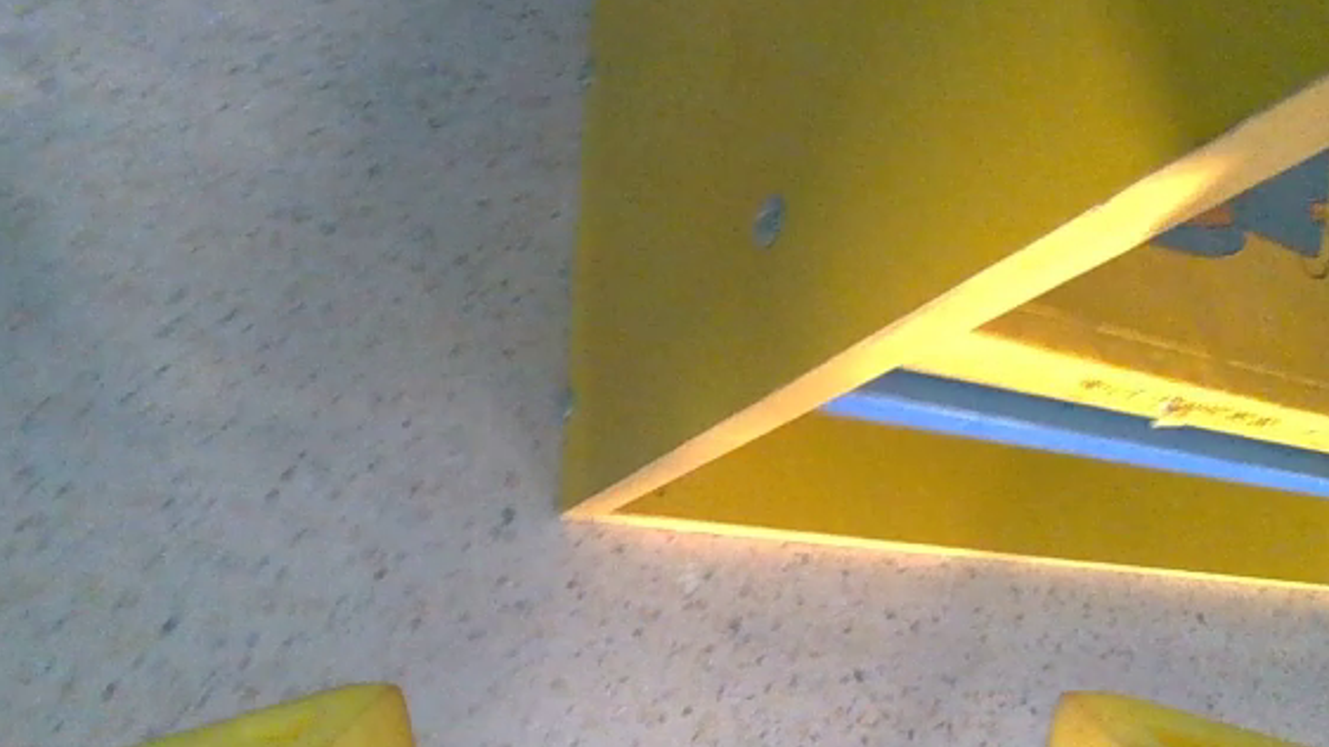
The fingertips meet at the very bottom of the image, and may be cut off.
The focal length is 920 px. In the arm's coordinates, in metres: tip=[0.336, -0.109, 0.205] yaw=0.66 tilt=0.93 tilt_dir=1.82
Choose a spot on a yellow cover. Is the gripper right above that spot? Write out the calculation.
Yellow cover: at (1315, 332)
Going straight down, the gripper lands at: (397, 733)
Gap right in the picture ≈ 0.157 m
Gap up in the picture ≈ 0.086 m
Picture right, in the arm's axes = (cos(yaw), sin(yaw)) = (cos(0.66), sin(0.66)) = (0.790, 0.613)
Picture up, in the arm's axes = (-sin(yaw), cos(yaw)) = (-0.613, 0.790)
Move = gap right · picture right + gap up · picture up = 0.157 · (0.790, 0.613) + 0.086 · (-0.613, 0.790) = (0.071, 0.164) m
Goal = tip + move = (0.336, -0.109) + (0.071, 0.164) = (0.407, 0.055) m
Length of the move = √(0.071² + 0.164²) = 0.179 m
Lined up (within 0.02 m)? 0.179 ≥ 0.02, so no
